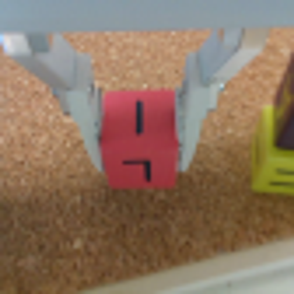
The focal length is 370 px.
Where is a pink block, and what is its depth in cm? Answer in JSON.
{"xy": [138, 145], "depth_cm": 16.7}
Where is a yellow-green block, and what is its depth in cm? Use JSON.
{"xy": [274, 166], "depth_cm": 17.9}
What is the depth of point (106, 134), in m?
0.169
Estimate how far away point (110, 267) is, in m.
0.186
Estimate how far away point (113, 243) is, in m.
0.192
